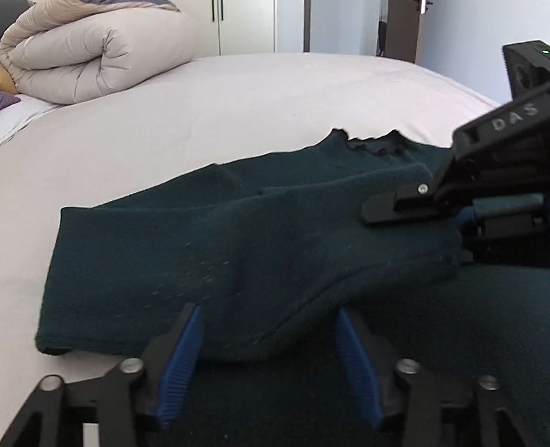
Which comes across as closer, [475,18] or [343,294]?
[343,294]

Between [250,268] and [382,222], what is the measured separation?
0.245ft

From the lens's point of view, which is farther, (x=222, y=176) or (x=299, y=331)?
(x=222, y=176)

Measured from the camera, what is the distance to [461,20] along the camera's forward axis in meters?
1.294

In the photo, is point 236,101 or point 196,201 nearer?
point 196,201

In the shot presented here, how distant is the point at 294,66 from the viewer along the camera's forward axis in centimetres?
87.1

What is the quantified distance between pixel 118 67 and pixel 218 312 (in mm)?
830

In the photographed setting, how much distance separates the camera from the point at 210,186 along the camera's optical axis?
270 mm

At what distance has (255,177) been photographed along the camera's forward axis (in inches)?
11.27

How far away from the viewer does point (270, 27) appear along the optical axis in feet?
5.827

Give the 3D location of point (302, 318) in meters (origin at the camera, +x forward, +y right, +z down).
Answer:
(0.137, 0.013, 0.046)

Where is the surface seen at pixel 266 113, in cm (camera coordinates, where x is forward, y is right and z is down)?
(47.2, -1.4, -18.3)

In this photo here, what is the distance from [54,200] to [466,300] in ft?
1.381

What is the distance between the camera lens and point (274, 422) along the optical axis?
0.387ft

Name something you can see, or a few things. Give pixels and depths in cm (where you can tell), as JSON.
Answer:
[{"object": "rolled beige duvet", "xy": [95, 48], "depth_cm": 62.8}, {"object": "white bed", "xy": [153, 139], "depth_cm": 39.6}, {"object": "dark green knit sweater", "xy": [249, 254]}]

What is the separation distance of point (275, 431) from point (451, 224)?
5.24 inches

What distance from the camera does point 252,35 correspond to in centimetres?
179.8

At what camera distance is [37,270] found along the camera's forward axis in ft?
0.646
